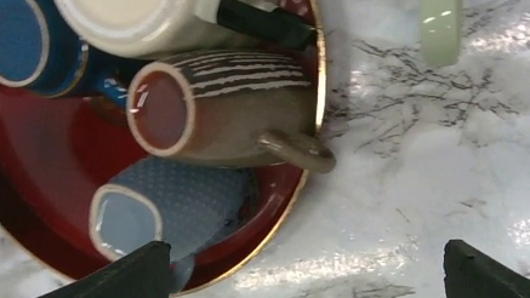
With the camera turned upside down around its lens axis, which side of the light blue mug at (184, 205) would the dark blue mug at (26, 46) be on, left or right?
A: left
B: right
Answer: B: right
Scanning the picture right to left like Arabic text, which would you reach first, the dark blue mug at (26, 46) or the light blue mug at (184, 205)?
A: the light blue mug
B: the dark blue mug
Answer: A: the light blue mug
